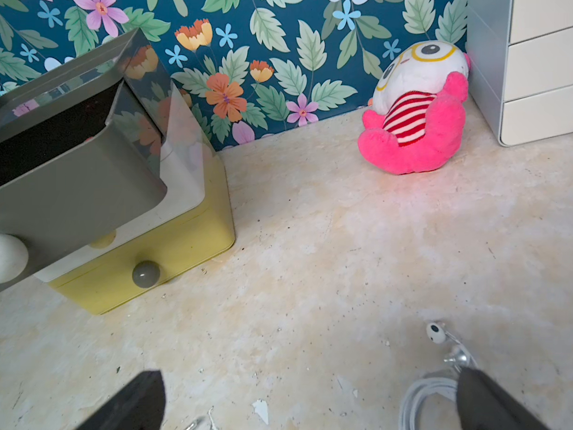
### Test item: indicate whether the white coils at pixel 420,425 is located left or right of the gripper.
Right, as far as I can tell.

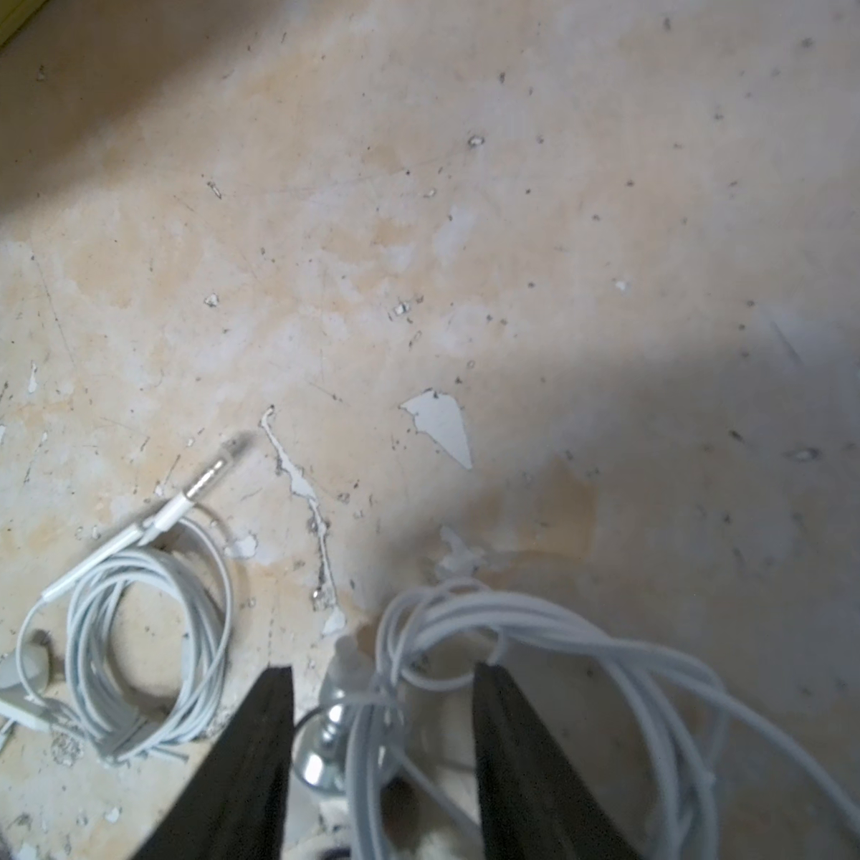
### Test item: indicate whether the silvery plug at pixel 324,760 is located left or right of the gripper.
Left, as far as I can tell.

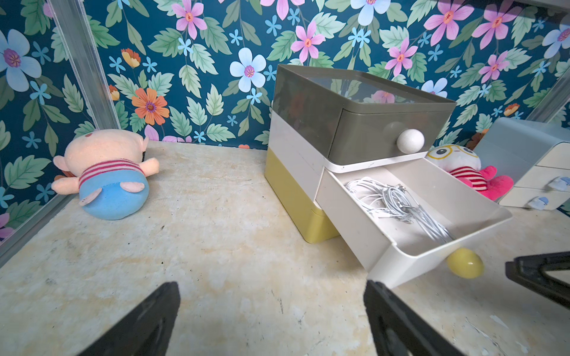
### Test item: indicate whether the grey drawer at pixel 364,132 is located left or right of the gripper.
Right, as far as I can tell.

